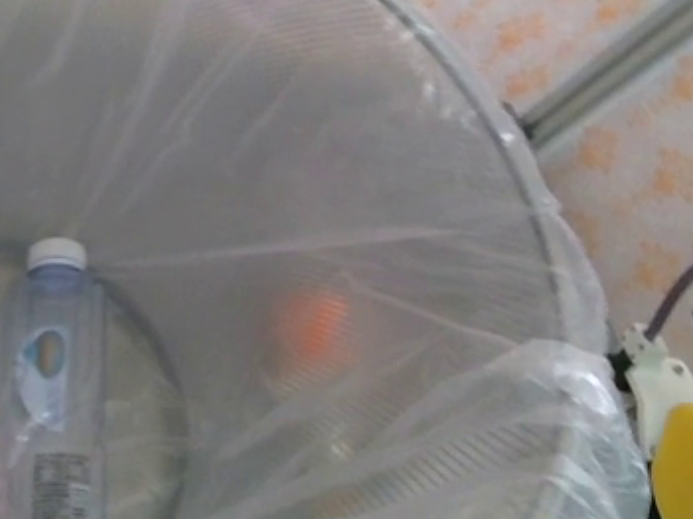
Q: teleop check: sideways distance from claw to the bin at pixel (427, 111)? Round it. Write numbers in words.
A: Right six centimetres.
